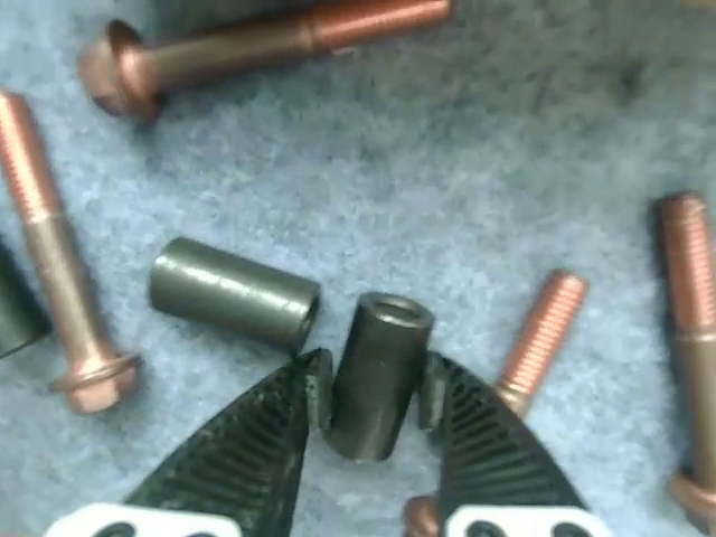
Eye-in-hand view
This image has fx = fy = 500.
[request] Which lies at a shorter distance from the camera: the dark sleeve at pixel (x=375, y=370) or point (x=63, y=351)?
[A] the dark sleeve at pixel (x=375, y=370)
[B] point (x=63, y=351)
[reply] [A]
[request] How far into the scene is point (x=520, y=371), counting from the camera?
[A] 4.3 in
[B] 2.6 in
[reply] [A]
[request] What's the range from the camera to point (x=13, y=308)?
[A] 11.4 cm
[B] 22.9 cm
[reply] [A]
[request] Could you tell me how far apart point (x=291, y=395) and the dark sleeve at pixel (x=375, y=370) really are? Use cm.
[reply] 1.8 cm.
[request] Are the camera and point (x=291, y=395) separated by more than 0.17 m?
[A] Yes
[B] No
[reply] [B]
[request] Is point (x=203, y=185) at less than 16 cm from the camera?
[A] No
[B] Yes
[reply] [B]
